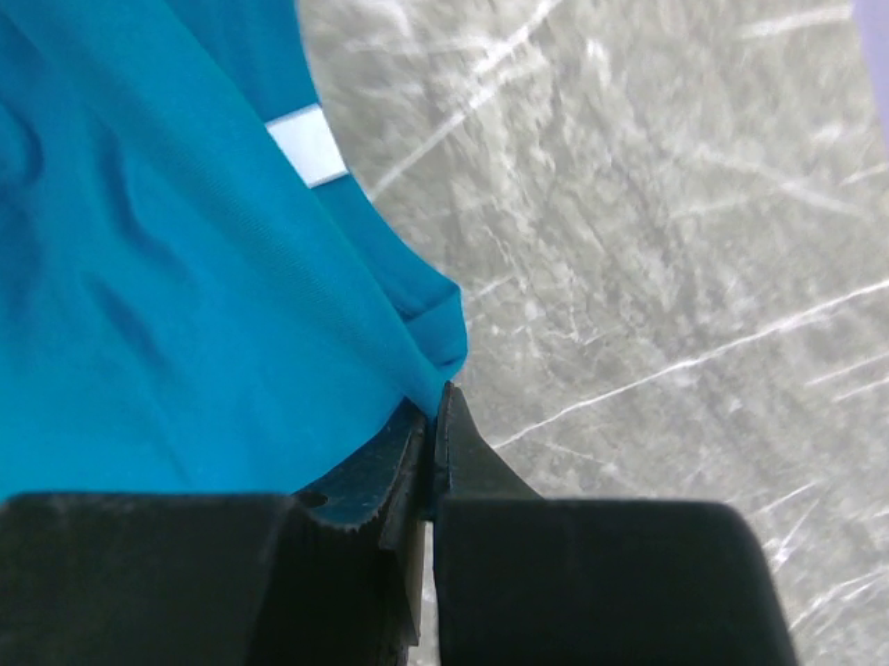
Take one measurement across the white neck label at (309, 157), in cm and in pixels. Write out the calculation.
Real size ≈ 2.8 cm
Edges: (291, 112), (321, 184)
Size in pixels = sqrt((321 - 291)^2 + (184 - 112)^2) = 78 px
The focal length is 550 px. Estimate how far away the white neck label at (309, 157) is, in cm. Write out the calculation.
Distance = focal length * real size / size in pixels = 550 * 2.8 / 78 = 19.7 cm
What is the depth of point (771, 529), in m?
0.33
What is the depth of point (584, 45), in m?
0.23
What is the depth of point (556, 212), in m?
0.24
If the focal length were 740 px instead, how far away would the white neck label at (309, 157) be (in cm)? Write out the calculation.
Distance = focal length * real size / size in pixels = 740 * 2.8 / 78 = 26.6 cm
